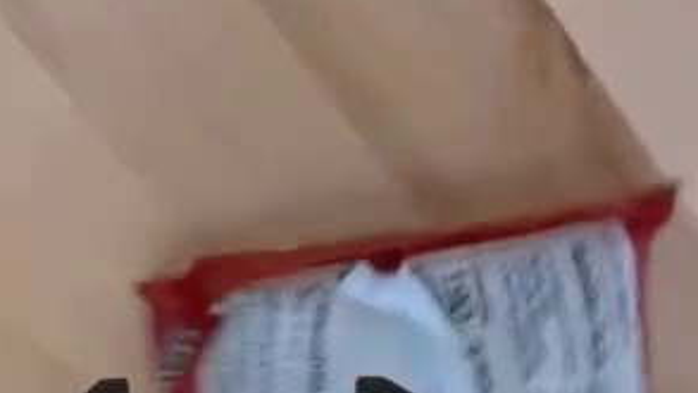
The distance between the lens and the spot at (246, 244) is 7.4 inches.
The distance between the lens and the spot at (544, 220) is 7.3 inches.
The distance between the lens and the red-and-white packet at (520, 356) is 6.7 inches.
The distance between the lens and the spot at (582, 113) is 7.2 inches.
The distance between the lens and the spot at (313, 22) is 6.9 inches.
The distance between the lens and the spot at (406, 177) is 7.3 inches.
